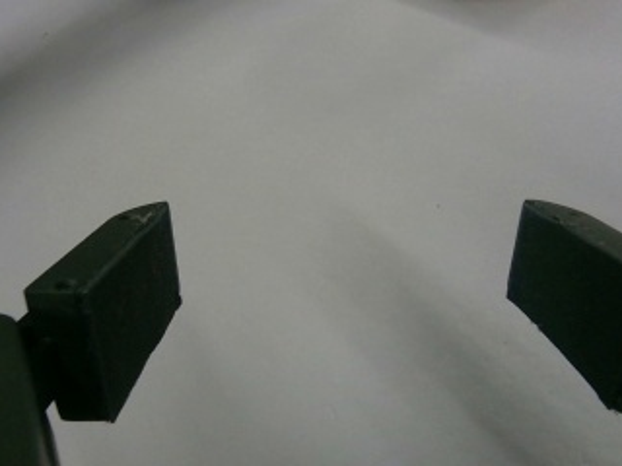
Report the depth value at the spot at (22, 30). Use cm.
38.6 cm

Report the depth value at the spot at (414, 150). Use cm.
18.8 cm

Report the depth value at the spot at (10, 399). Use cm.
5.3 cm

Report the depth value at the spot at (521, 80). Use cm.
19.1 cm

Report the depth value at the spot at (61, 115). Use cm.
29.2 cm

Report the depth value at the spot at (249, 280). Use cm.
17.9 cm

